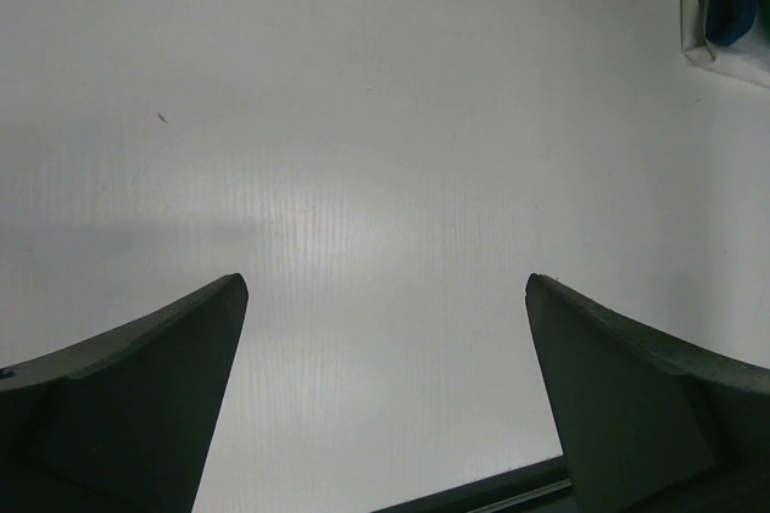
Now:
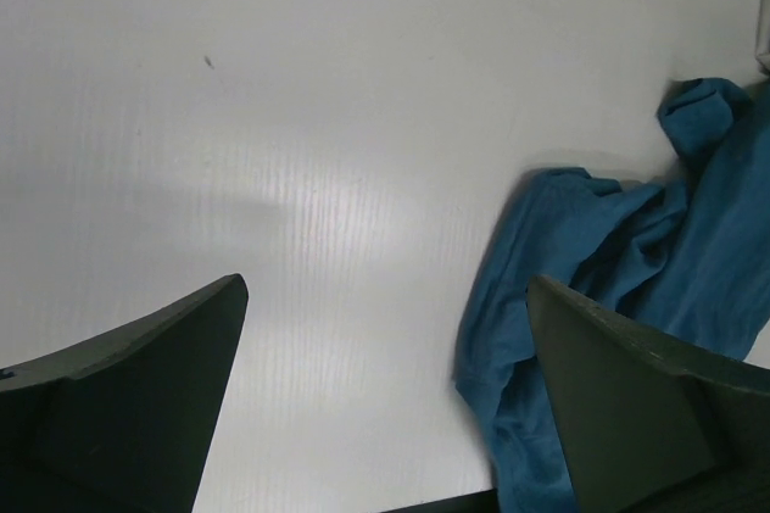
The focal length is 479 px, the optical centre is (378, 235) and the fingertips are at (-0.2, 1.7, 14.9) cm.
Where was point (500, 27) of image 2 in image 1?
[432, 53]
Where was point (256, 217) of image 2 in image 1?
[233, 240]
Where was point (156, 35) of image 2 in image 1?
[109, 98]
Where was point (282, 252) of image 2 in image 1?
[263, 269]
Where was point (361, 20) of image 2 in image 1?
[302, 61]
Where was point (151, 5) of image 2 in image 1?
[101, 72]
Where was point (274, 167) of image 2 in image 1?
[244, 194]
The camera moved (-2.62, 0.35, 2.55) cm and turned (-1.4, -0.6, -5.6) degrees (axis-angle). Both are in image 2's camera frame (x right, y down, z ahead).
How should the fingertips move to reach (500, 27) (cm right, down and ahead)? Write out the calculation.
In image 1: (432, 53)
Lens distortion: small
Corrected for the turn = (432, 53) rotated by (1.4, 0.6, 5.6) degrees = (456, 46)
Shift in x = 456 - 500 = -44 px
Pixels from centre = 456 - 378 = 78 px
Depth = (focal length * move right - pixels from centre * move ahead) / shift = (479 * (-2.62) - 78 * 2.55) / (-44) = (-1254.98 - 198.9) / (-44) = -1453.88 / (-44) = 33.0 cm
Right of the camera: about 8.5 cm
Down from the camera: about -14.6 cm
From the fingertips = (right, down, depth) - fingertips = (8.5, -14.6, 33.0) - (-0.2, 1.7, 14.9) = (8.7, -16.3, 18.1) cm
Between the fingers? no
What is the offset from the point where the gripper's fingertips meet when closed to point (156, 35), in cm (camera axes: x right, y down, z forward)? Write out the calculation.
In image 1: (109, 98)
Lens distortion: small
Corrected for the turn = (109, 98) rotated by (1.4, 0.6, 5.6) degrees = (129, 61)
Shift in x = 129 - 156 = -27 px
Pixels from centre = 129 - 378 = -249 px
Depth = (focal length * move right - pixels from centre * move ahead) / shift = (479 * (-2.62) - (-249) * 2.55) / (-27) = (-1254.98 - (-634.95)) / (-27) = -620.03 / (-27) = 23.0 cm
Right of the camera = (x - centre x) * depth / focal length = (156 - 378) * 23.0 / 479 = -10.7 cm
Down from the camera = (y - centre y) * depth / focal length = (35 - 235) * 23.0 / 479 = -9.6 cm
From the fingertips = (right, down, depth) - fingertips = (-10.7, -9.6, 23.0) - (-0.2, 1.7, 14.9) = (-10.5, -11.3, 8.1) cm
Between the fingers? no
